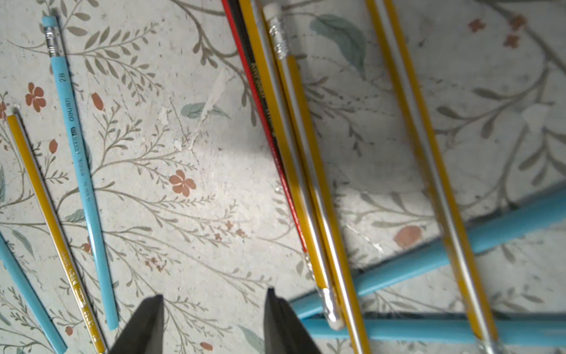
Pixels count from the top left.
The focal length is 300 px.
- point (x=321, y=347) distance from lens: 17 cm
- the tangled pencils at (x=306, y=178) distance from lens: 13 cm
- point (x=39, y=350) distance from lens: 24 cm
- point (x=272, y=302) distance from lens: 10 cm
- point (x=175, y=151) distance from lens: 14 cm
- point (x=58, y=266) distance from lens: 19 cm
